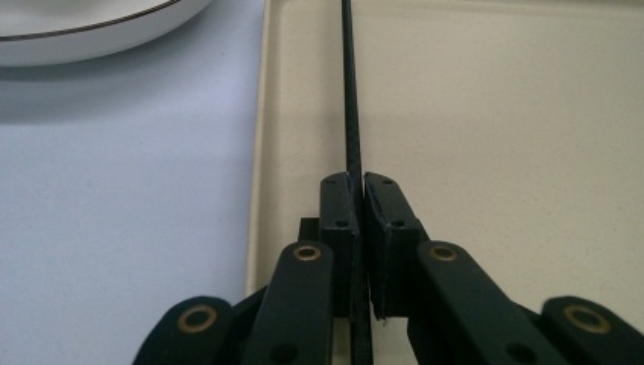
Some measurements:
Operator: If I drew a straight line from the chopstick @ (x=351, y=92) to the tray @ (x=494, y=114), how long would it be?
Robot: The chopstick @ (x=351, y=92) and the tray @ (x=494, y=114) sit about 7.0 cm from each other.
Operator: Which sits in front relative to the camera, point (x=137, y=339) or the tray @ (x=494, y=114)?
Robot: Looking at point (x=137, y=339) and the tray @ (x=494, y=114), what sits nearer the lens is point (x=137, y=339).
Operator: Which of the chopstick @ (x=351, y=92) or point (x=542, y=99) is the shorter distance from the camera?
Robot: For the chopstick @ (x=351, y=92) versus point (x=542, y=99), closer to the camera is the chopstick @ (x=351, y=92).
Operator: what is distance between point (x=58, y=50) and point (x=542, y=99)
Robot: Point (x=542, y=99) lies at a distance from point (x=58, y=50) of about 20.7 cm.
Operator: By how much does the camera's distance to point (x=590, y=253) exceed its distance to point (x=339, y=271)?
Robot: The depth of point (x=590, y=253) minus the depth of point (x=339, y=271) comes out to 4.1 cm.
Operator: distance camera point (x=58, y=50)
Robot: In camera coordinates, point (x=58, y=50) has a depth of 11.5 cm.
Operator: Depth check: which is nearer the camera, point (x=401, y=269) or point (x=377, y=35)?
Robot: The nearer to the camera, of point (x=401, y=269) and point (x=377, y=35), is point (x=401, y=269).
